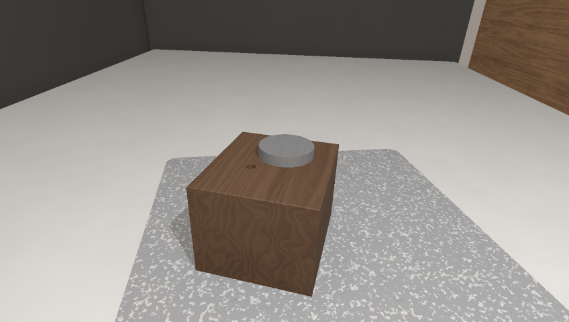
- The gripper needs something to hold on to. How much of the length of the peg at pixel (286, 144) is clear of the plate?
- about 0.8 cm
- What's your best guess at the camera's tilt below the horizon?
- about 27°
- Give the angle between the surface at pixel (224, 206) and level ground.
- about 90°
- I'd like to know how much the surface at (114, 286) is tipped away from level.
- about 0°
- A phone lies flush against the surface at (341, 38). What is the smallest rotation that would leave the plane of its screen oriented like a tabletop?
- about 90°
